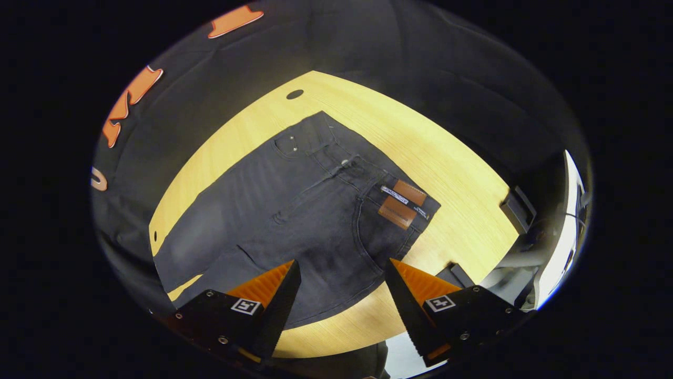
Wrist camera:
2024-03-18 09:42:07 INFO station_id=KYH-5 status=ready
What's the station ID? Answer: KYH-5
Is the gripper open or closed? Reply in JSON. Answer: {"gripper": "open"}
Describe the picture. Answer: A fisheye view shows an open two-fingered gripper over dark denim clothing laid on a light wooden table, with black fabric bearing orange letters behind it.
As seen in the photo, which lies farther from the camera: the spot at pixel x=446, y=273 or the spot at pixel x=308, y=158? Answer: The spot at pixel x=308, y=158.
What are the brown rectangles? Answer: They look like brown labels or tags on the dark garment.
